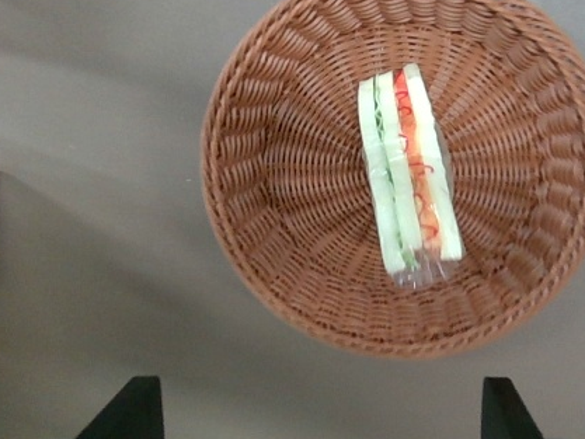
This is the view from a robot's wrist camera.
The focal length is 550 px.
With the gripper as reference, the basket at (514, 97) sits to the right.
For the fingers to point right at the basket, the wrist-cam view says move up.
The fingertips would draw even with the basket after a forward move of 267mm.
